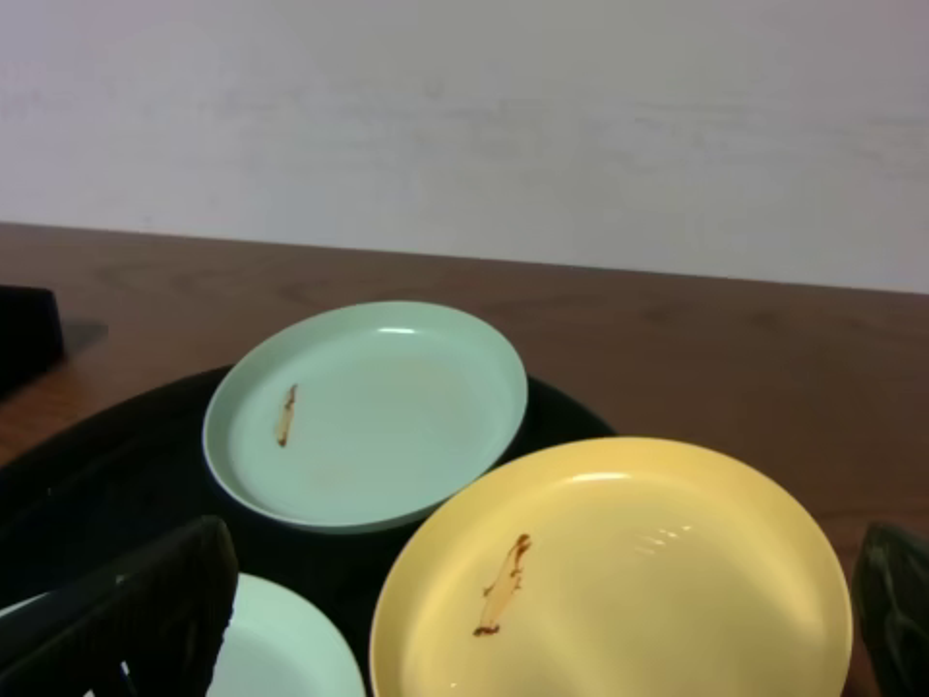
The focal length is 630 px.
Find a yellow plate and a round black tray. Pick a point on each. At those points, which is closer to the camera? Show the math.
Yellow plate: at (622, 572), depth ~ 28.4 cm
Round black tray: at (109, 484), depth ~ 34.6 cm
Depths: 28.4 < 34.6
Closer to the camera: yellow plate
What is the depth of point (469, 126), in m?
0.571
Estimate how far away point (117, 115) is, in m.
0.630
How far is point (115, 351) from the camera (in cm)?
47.9
